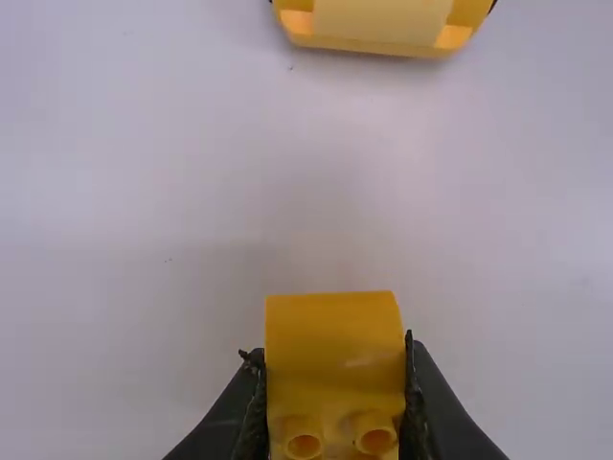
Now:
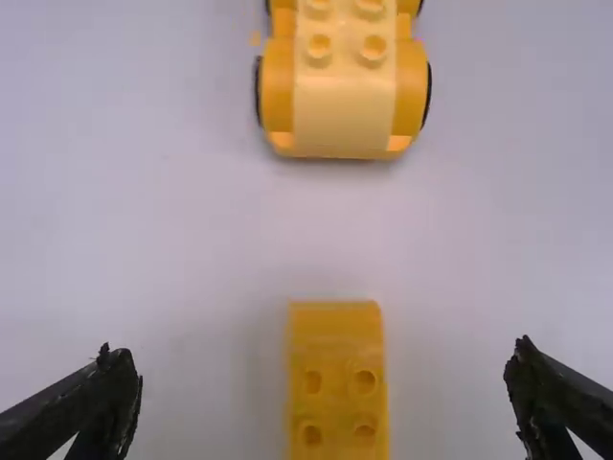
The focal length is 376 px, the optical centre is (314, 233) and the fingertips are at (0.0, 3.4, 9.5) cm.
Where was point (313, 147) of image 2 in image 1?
[338, 36]
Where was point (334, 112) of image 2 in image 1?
out of view
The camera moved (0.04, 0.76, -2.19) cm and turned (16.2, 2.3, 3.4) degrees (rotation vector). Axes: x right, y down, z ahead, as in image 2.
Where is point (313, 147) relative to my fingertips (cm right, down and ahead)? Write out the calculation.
In image 1: (338, 36)
Lens distortion: small
With the camera's turn undone = (338, 36) rotated by (-16.2, -2.3, -3.4) degrees = (314, 156)
Shift in y = 156 - 147 = 9 px, too small to triangulate
Estimated depth ≈ 12.9 cm
Right of the camera = (x - centre x) · depth / focal length = (313 - 314) · 12.9 / 376 = 0.0 cm
Down from the camera = (y - centre y) · depth / focal length = (147 - 233) · 12.9 / 376 = -3.0 cm
From the fingertips = (right, down, depth) - fingertips = (0.0, -3.0, 12.9) - (0.0, 3.4, 9.5) = (0.0, -6.4, 3.4) cm
Between the fingers? no
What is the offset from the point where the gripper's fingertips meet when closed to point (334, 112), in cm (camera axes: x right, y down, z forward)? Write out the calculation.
In image 1: out of view, so can't triangulate
Estimated depth ≈ 11.8 cm
Right of the camera = (x - centre x) · depth / focal length = (334 - 314) · 11.8 / 376 = 0.6 cm
Down from the camera = (y - centre y) · depth / focal length = (112 - 233) · 11.8 / 376 = -3.8 cm
From the fingertips = (right, down, depth) - fingertips = (0.6, -3.8, 11.8) - (0.0, 3.4, 9.5) = (0.6, -7.2, 2.3) cm
Between the fingers? no
